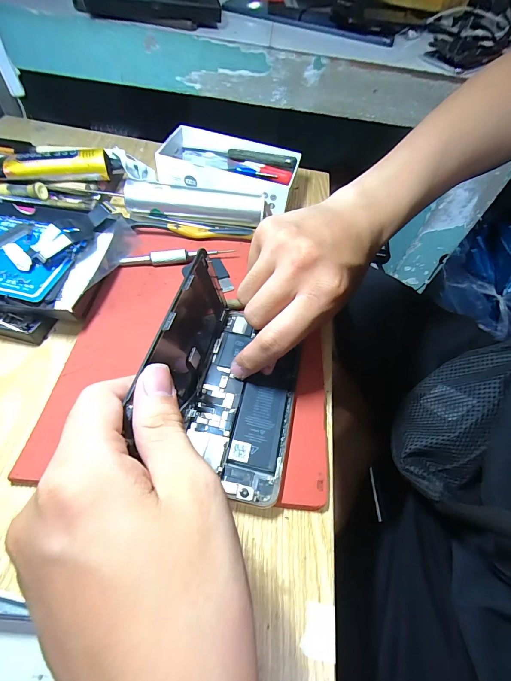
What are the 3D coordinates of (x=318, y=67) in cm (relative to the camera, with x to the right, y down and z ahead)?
(9.2, -39.6, 46.6)

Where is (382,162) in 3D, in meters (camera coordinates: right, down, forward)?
(0.100, -0.141, 0.253)

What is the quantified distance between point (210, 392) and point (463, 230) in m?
0.688

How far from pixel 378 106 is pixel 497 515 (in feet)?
1.825

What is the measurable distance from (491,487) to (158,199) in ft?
1.377

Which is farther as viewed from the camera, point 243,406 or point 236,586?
point 243,406

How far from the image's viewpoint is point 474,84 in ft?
0.875

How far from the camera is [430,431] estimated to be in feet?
0.968

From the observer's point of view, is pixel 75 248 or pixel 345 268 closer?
pixel 345 268

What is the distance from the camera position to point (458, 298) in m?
0.909

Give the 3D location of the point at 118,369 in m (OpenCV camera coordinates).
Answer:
(-0.106, 0.023, 0.248)

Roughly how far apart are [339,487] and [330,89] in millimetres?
577

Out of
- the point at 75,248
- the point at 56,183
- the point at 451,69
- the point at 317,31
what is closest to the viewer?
the point at 75,248

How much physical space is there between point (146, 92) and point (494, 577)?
2.370 feet

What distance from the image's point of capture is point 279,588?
184 mm

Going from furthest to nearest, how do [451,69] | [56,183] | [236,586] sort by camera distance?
[451,69] → [56,183] → [236,586]

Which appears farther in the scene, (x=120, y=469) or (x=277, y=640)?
(x=277, y=640)

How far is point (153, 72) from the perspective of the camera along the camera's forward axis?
1.614 feet

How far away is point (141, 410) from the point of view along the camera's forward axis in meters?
0.146

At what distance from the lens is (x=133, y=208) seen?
0.338 meters

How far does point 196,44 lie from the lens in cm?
45.7

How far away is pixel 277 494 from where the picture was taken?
198mm

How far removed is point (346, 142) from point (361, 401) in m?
0.433
